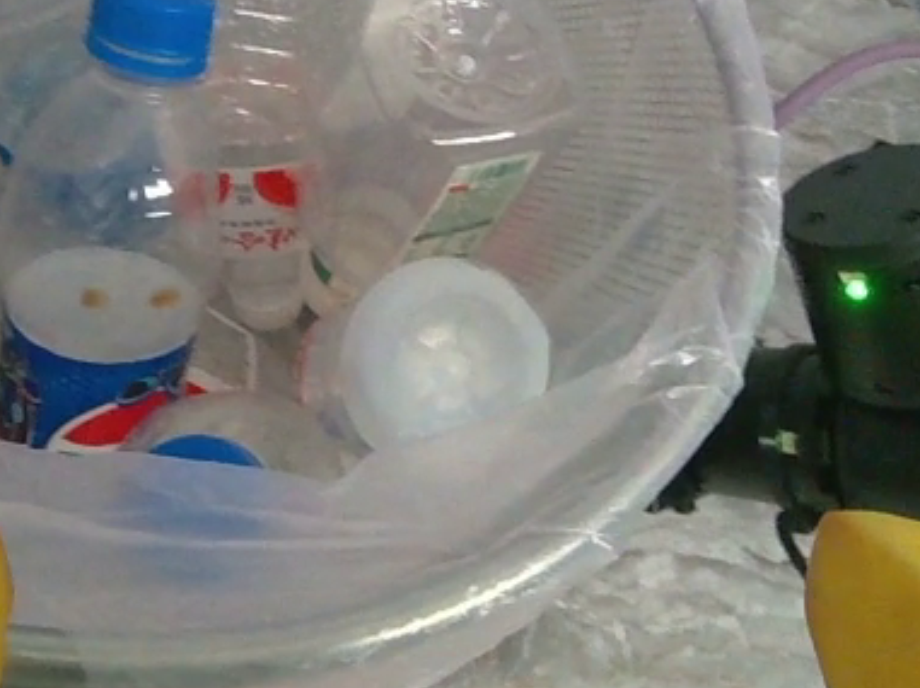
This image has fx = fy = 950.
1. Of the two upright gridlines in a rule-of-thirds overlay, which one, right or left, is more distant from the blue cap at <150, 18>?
right
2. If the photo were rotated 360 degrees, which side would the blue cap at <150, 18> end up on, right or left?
left
